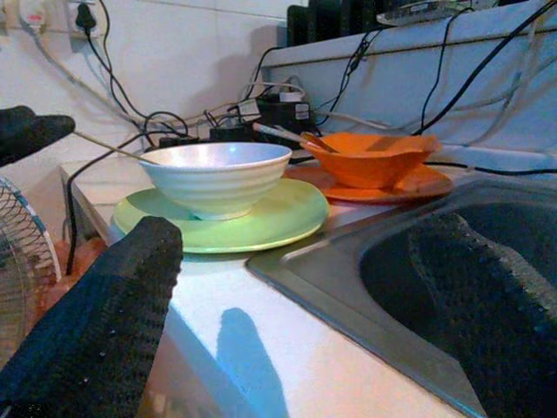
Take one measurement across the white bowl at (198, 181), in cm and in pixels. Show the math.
True span ~ 11.6 cm
Edge pixels: (152, 181), (278, 181)
Span in pixels = 278 - 152 = 126 px
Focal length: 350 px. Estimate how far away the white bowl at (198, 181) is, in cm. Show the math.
Distance = focal length * true span / span in pixels = 350 * 11.6 / 126 = 32.2 cm
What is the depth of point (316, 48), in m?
0.780
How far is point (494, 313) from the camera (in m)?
0.070
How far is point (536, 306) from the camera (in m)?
0.062
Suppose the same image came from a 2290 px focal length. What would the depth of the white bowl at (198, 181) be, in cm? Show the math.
Distance = focal length * true span / span in pixels = 2290 * 11.6 / 126 = 210.8 cm
